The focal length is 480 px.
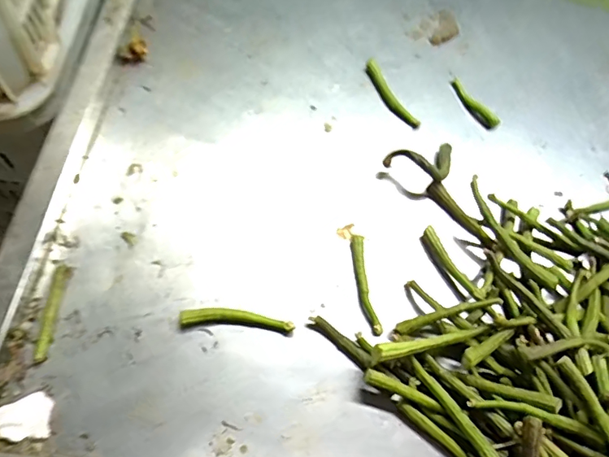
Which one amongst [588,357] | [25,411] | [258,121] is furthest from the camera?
[258,121]

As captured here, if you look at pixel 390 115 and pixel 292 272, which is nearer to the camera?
pixel 292 272

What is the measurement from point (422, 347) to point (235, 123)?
20.7 cm

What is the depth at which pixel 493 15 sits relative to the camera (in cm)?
44.1

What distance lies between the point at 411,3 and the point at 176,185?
0.922ft

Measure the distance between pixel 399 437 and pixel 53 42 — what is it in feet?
1.48

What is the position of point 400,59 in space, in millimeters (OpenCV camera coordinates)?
(81, -142, 401)

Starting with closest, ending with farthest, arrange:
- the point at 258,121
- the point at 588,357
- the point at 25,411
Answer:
the point at 25,411 < the point at 588,357 < the point at 258,121

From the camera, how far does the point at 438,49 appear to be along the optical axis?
1.372 ft

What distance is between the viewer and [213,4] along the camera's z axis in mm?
407

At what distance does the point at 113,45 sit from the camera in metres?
0.35

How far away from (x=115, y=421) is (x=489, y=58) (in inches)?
15.63

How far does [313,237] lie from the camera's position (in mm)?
325

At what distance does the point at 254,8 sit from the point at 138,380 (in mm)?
314

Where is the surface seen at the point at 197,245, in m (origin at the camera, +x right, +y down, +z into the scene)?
(-0.069, 0.011, 0.307)

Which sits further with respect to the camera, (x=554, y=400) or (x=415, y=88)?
(x=415, y=88)

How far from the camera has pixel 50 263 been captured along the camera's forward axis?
0.29 meters

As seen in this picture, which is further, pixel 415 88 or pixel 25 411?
pixel 415 88

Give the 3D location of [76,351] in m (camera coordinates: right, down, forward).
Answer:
(-0.128, 0.069, 0.268)

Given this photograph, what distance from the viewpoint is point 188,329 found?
283 mm

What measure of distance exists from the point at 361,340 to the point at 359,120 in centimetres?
17.5

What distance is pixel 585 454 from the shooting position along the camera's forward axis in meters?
0.26

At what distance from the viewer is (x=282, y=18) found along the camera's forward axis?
411mm
